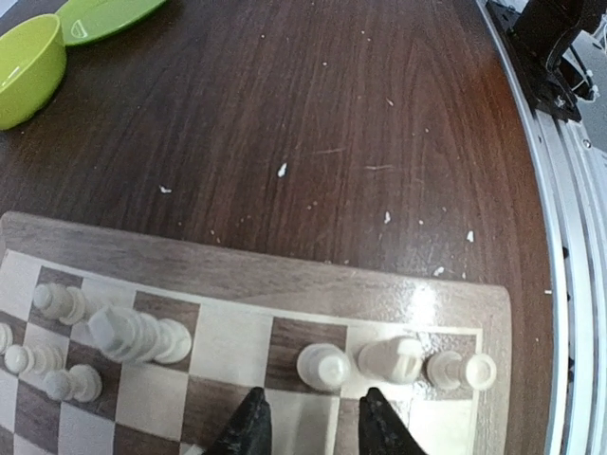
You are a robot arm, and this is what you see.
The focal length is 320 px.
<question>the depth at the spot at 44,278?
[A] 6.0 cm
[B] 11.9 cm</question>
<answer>B</answer>
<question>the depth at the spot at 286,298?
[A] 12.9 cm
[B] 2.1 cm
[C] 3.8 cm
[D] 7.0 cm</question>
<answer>A</answer>
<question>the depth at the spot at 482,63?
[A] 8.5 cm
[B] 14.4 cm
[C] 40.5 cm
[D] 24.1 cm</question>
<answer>D</answer>
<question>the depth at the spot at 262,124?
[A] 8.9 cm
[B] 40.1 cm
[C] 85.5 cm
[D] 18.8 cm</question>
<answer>D</answer>
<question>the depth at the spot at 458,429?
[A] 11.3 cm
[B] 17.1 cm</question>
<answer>A</answer>
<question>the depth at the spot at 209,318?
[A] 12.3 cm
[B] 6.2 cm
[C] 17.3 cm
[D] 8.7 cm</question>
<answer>A</answer>
